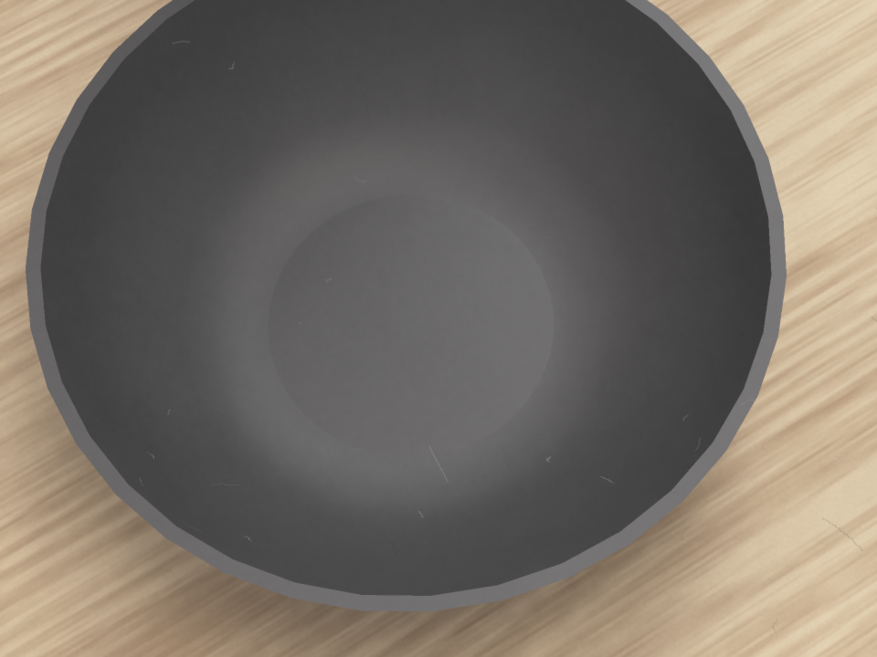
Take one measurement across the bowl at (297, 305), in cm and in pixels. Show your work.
Actual size ~ 14.8 cm
Edges: (28, 305), (782, 305)
Apparent size = 782 - 28 = 754 px
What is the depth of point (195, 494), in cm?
39.7
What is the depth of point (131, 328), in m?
0.416
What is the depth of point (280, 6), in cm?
43.1
